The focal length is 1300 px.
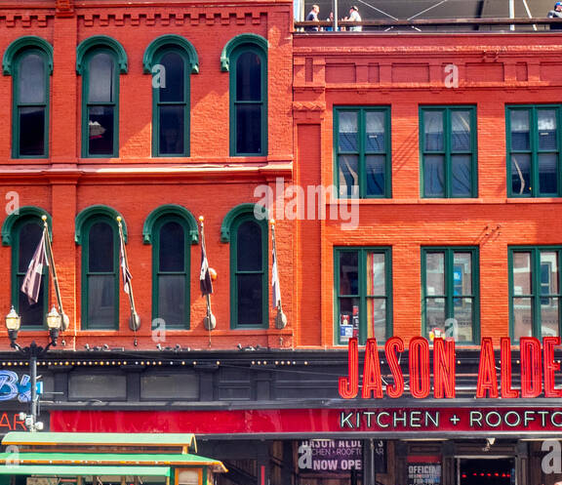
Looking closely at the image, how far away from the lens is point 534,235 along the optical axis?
32.4 m

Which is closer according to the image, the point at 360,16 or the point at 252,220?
the point at 252,220

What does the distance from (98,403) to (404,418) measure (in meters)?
7.35

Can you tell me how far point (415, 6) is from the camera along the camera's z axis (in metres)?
42.2

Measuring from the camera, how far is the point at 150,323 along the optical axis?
31933 mm

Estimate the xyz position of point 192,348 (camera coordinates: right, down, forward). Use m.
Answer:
(-2.14, 2.58, 31.61)

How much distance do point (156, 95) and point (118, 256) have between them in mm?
4167

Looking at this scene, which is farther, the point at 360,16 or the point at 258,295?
the point at 360,16

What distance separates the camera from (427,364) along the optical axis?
3016 centimetres

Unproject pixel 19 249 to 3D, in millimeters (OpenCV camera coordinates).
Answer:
(-6533, 171, 32602)

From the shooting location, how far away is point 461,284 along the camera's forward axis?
3223cm

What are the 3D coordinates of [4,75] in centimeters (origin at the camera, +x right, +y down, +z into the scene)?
(-698, -421, 3301)

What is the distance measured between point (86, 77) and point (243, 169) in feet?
15.4

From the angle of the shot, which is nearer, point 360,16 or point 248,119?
point 248,119

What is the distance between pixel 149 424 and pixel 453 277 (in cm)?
827

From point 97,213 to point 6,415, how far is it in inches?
212

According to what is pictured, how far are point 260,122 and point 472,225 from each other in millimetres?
5922

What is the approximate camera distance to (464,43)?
1291 inches

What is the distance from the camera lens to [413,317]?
3203 cm

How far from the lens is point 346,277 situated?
32.4 metres

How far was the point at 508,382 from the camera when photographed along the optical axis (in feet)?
99.4
